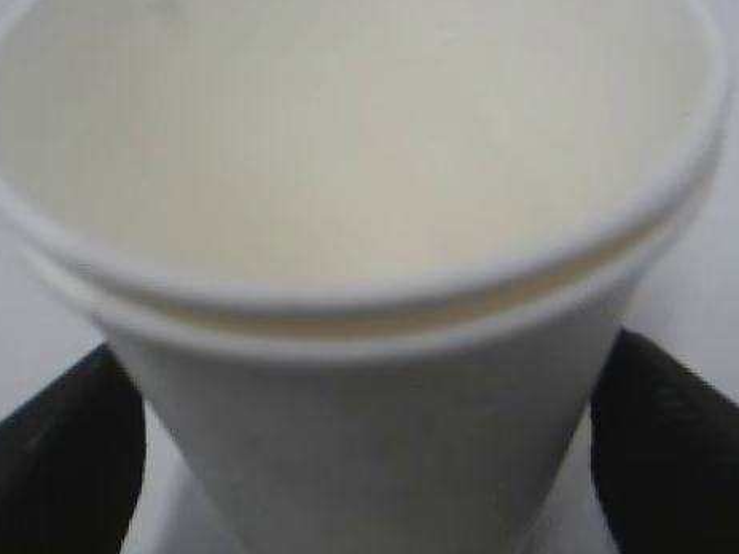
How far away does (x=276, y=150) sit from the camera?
0.395 ft

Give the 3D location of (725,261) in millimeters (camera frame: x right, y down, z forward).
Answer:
(76, -3, 167)

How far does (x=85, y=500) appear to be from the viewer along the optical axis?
0.097 m

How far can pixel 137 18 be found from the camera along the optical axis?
0.100 metres

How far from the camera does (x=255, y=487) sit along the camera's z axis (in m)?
0.088

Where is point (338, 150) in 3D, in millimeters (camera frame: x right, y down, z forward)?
(-5, -20, 124)

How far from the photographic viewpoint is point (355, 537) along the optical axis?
9.2cm

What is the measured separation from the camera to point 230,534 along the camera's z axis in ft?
0.439

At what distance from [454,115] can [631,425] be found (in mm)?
50

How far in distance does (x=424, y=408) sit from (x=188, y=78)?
0.061 m

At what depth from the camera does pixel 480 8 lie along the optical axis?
0.106 meters

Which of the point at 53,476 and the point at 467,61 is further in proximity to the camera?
the point at 467,61

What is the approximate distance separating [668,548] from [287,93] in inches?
3.13

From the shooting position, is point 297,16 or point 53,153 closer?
point 53,153

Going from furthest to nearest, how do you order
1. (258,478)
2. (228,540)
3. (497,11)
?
(228,540)
(497,11)
(258,478)

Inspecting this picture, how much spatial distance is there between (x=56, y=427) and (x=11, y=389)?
0.076 metres

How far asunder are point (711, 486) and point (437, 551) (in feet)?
0.108

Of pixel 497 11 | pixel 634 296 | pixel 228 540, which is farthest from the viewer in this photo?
pixel 634 296

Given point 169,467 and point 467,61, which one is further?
point 169,467

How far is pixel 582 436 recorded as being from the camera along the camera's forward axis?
0.142 m

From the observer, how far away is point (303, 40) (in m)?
0.113

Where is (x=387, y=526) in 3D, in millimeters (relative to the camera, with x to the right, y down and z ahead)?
(2, 28, 90)

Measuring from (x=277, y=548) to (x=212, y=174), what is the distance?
0.172ft
